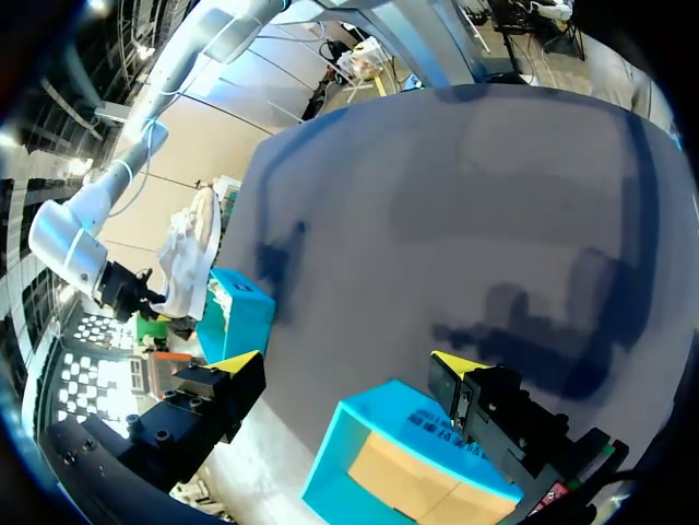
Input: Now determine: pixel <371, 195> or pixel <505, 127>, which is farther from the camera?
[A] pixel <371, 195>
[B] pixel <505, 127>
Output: A
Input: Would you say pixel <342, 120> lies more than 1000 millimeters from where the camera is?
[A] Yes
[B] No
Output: B
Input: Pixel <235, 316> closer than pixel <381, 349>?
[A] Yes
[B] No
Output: B
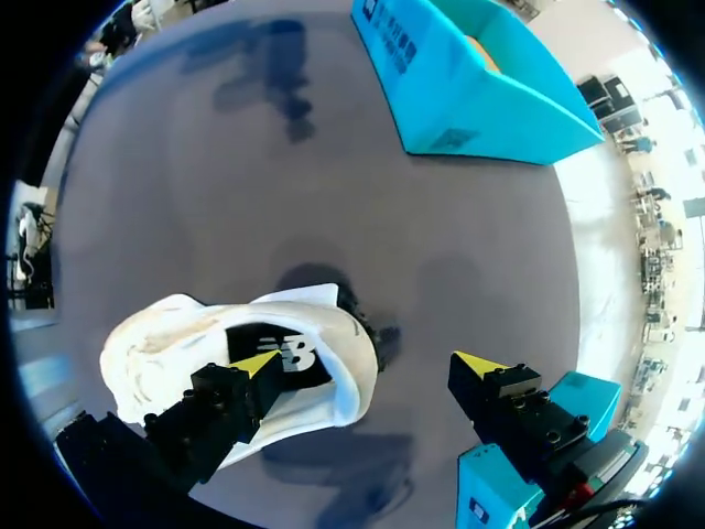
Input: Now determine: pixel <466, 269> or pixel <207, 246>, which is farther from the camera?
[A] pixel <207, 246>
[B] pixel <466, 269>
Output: B
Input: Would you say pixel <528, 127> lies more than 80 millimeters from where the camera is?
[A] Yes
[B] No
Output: A
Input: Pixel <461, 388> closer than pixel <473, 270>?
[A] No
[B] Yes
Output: B
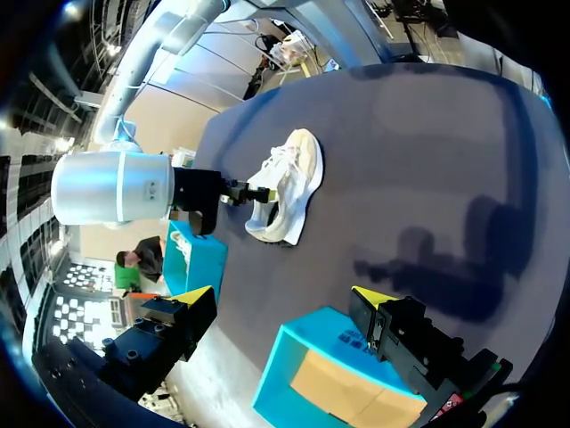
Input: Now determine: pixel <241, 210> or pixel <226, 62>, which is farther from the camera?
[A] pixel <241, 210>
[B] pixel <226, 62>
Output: B
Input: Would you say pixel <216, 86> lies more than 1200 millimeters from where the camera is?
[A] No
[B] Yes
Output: B
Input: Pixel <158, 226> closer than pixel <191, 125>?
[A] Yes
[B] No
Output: B
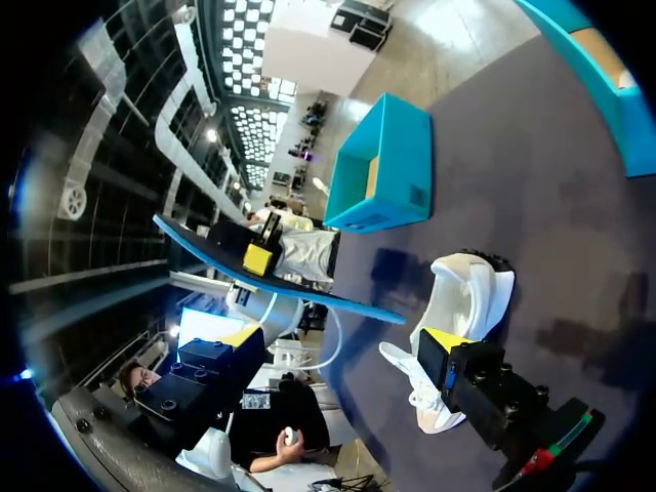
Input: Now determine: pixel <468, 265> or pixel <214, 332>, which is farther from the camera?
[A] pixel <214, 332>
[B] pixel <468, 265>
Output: A
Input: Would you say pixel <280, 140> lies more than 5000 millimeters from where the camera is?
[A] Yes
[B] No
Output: A
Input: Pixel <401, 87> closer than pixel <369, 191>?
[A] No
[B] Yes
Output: A
